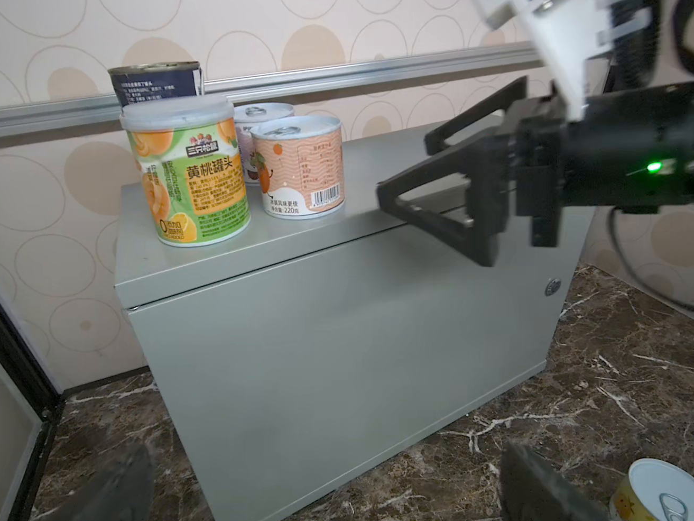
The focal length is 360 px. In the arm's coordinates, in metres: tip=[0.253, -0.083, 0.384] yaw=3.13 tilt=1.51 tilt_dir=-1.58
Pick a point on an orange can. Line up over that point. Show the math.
Orange can: at (298, 172)
Going straight down, the gripper lands: below the picture
Gap right in the picture ≈ -0.016 m
Gap up in the picture ≈ 0.213 m
Picture right, in the arm's axes = (cos(yaw), sin(yaw)) = (cos(3.13), sin(3.13)) = (-1.000, 0.012)
Picture up, in the arm's axes = (-sin(yaw), cos(yaw)) = (-0.012, -1.000)
Move = gap right × picture right + gap up × picture up = -0.016 × (-1.000, 0.012) + 0.213 × (-0.012, -1.000) = (0.013, -0.213) m
Goal = tip + move = (0.253, -0.083) + (0.013, -0.213) = (0.266, -0.296) m
Distance to move = √(0.013² + (-0.213)²) = 0.213 m
Lined up before moving (within 0.02 m)? 0.213 ≥ 0.02, so no
